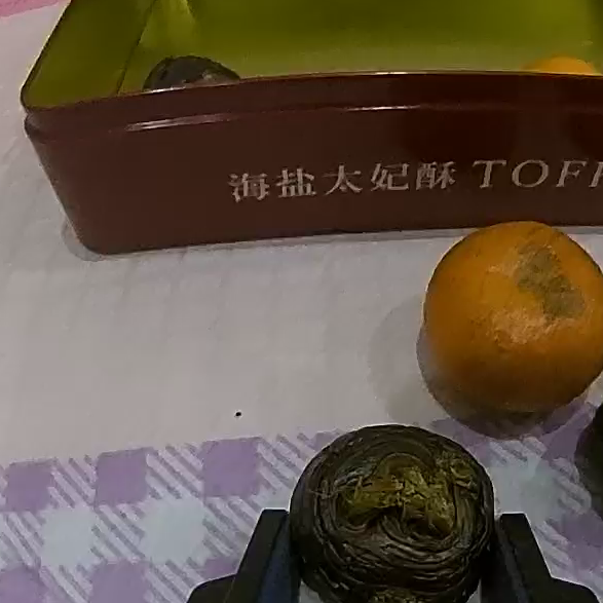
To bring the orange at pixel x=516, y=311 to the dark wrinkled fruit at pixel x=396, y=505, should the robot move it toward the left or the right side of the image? Left
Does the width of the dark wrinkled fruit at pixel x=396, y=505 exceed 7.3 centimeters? No
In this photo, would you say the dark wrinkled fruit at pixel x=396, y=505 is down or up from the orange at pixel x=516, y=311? Down
